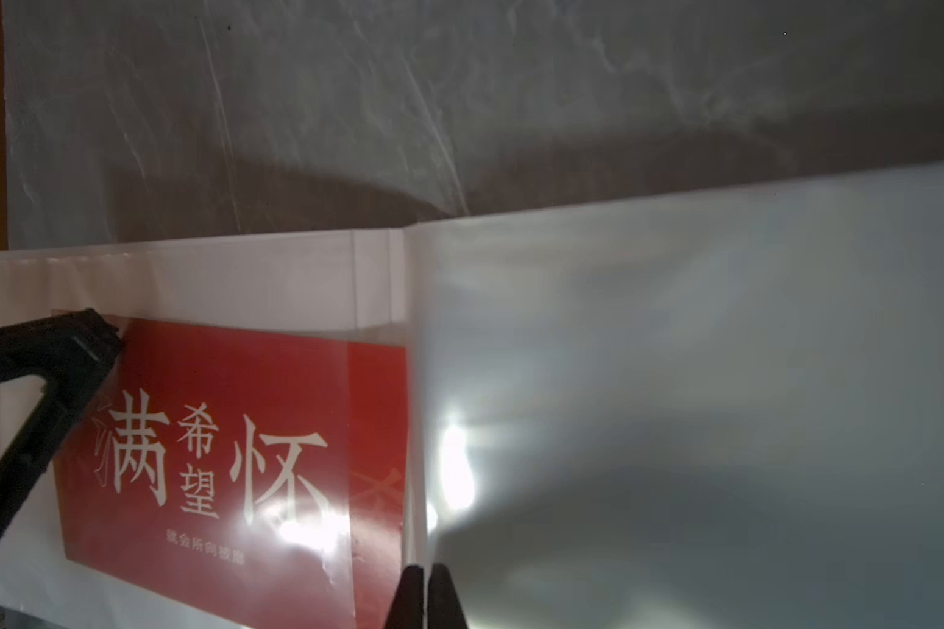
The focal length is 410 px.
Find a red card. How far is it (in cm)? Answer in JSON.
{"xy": [230, 464], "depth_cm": 12.4}
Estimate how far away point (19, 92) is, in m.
0.252
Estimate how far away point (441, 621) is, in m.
0.075
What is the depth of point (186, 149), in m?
0.170
